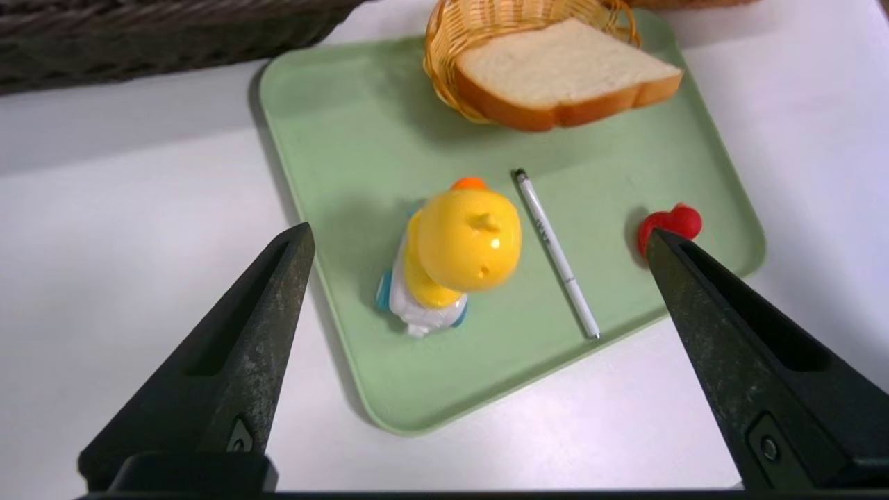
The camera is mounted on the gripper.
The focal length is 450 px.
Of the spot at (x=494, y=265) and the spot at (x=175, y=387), the spot at (x=494, y=265) is lower.
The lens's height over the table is 0.295 m.
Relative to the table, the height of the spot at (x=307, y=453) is 0.000 m.
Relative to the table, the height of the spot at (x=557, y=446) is 0.000 m.
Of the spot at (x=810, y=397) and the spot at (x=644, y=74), the spot at (x=810, y=397) is higher.
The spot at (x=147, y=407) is 0.215 m above the table.
